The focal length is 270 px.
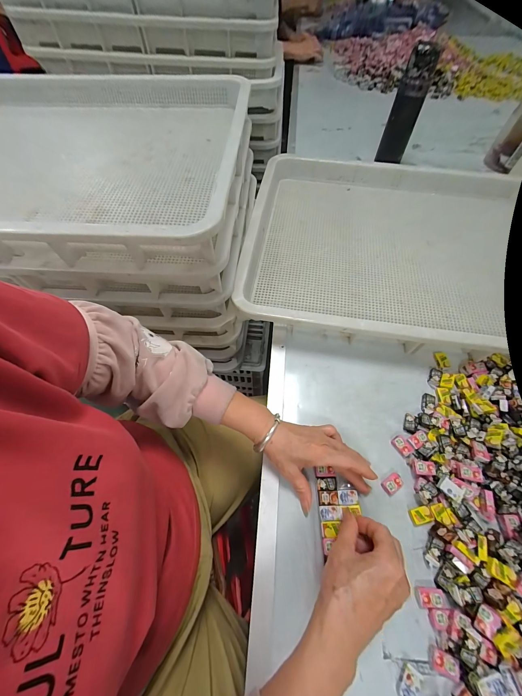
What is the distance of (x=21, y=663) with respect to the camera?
0.481ft

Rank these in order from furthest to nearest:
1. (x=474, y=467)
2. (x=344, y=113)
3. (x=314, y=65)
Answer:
(x=314, y=65) > (x=344, y=113) > (x=474, y=467)

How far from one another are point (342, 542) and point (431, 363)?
0.32 metres

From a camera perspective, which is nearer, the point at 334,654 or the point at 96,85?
the point at 334,654

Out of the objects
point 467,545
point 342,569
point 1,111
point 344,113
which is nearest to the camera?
point 342,569

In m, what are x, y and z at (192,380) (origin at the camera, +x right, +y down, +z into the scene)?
(-0.083, 0.040, 0.329)

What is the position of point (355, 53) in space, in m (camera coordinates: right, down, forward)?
(0.458, -1.434, 1.312)

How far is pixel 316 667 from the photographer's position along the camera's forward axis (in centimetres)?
20.8

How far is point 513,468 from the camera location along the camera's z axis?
1.158 feet

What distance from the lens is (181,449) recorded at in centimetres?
42.1

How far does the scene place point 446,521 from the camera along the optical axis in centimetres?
33.5

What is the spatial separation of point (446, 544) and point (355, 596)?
6.59 inches

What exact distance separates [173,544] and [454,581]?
31.9 cm

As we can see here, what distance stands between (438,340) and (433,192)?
47.0 centimetres

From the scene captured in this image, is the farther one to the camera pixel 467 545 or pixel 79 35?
pixel 79 35

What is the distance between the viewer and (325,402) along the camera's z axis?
420mm

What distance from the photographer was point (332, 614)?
227 millimetres

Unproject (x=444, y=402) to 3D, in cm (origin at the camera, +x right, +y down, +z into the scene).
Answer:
(28.1, 8.3, 41.4)

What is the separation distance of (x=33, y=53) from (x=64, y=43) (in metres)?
0.09

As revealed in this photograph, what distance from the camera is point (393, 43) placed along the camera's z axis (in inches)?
48.10

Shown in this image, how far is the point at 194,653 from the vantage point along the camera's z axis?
0.34 m

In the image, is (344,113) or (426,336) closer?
(426,336)

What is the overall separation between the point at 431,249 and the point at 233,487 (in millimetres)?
592
